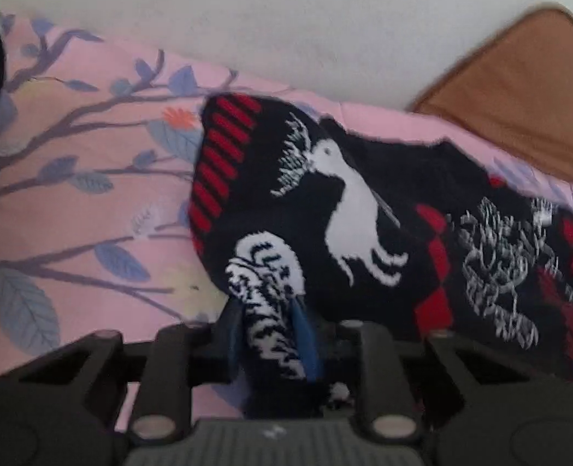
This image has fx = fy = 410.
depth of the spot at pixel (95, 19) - 11.2 inches
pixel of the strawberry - Not in this picture
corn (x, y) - Not in the image
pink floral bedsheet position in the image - (72, 185)
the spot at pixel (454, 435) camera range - 2.2 inches
